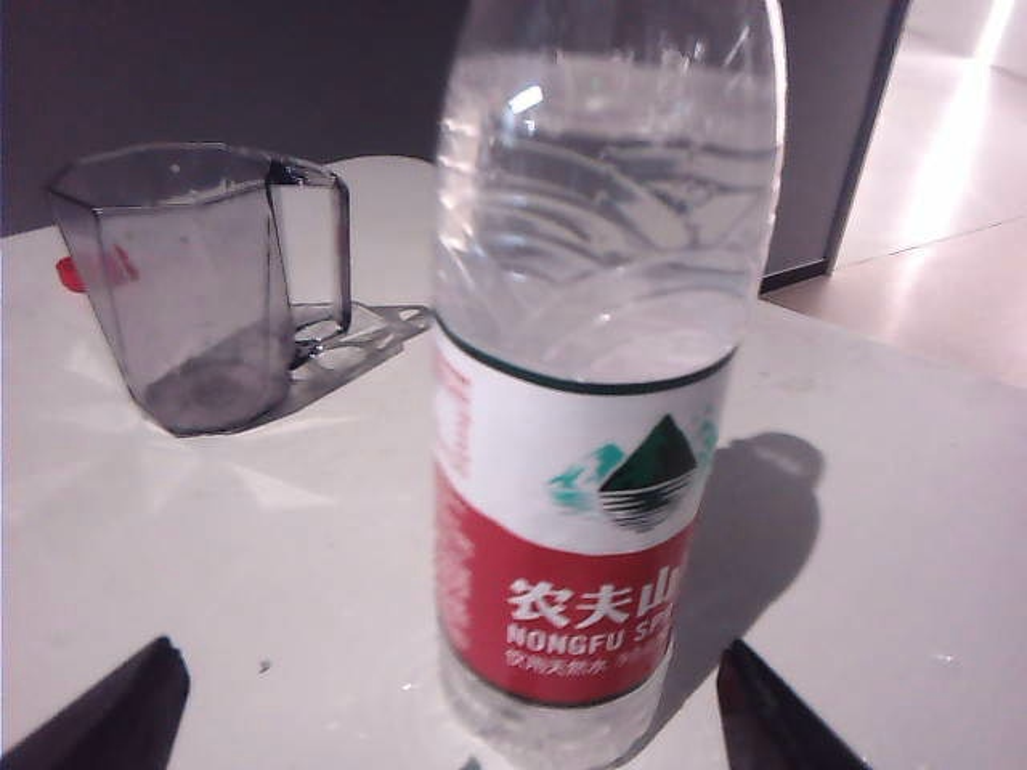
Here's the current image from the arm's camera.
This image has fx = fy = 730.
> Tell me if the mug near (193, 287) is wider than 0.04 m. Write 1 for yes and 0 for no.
1
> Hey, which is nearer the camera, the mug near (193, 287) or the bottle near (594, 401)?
the bottle
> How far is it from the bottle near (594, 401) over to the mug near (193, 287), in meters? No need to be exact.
0.20 m
